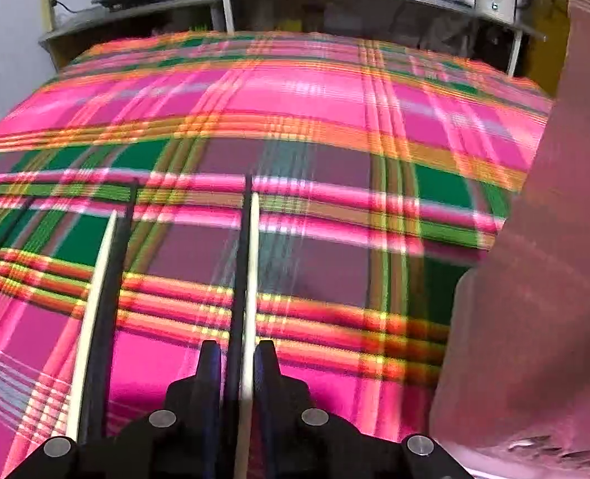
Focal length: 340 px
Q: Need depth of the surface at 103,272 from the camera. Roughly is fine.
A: 6 inches
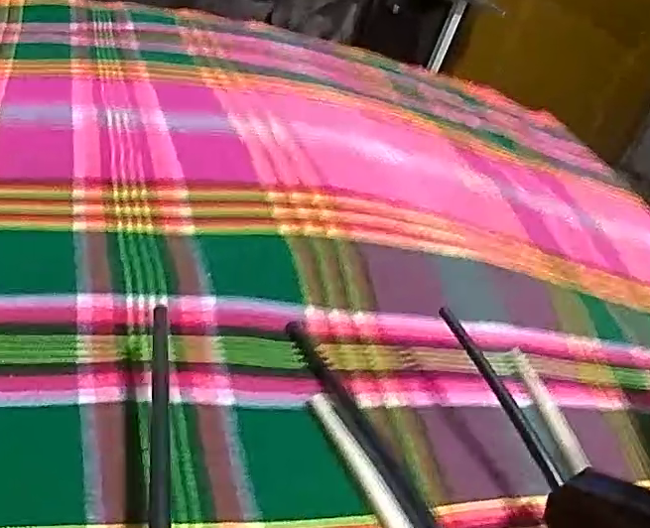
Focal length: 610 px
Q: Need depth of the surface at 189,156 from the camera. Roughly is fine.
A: 10 inches
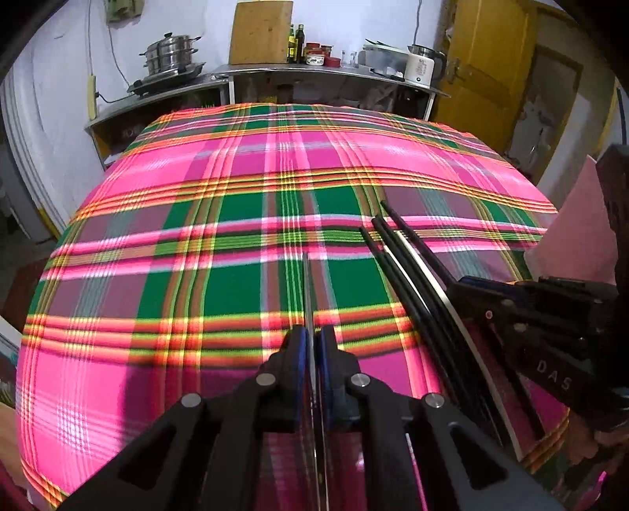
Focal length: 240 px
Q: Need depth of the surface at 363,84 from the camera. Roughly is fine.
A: 43 inches
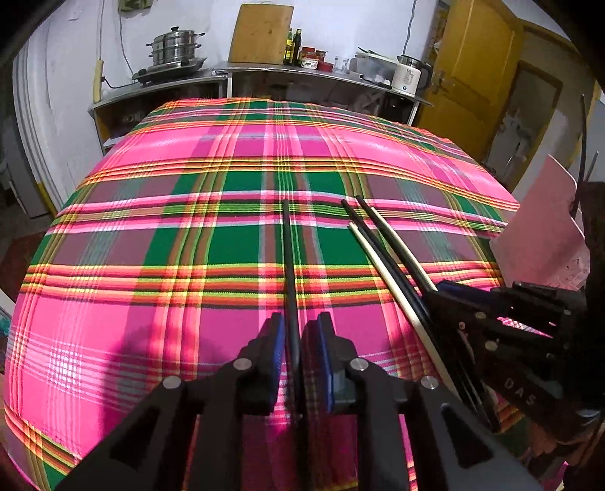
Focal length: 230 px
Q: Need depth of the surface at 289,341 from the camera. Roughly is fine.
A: 5 inches
